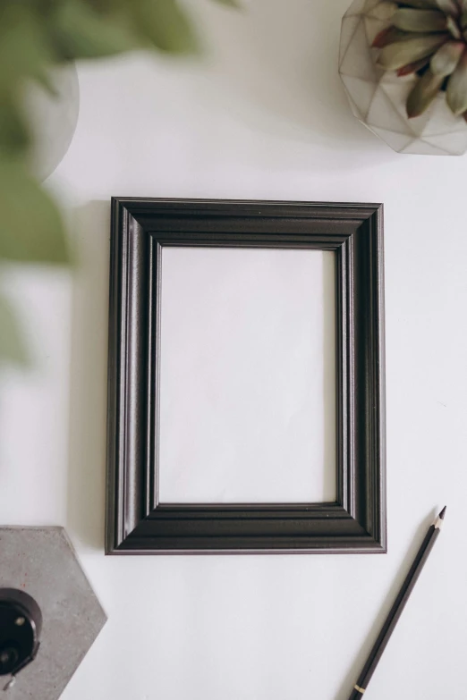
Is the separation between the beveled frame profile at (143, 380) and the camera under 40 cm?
no

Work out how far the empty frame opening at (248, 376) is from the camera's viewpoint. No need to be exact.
53 cm

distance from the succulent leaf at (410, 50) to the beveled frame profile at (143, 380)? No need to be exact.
26 cm

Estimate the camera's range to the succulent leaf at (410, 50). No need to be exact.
45 cm

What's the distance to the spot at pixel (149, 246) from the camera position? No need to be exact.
52 cm

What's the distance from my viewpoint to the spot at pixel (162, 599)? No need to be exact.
52 cm

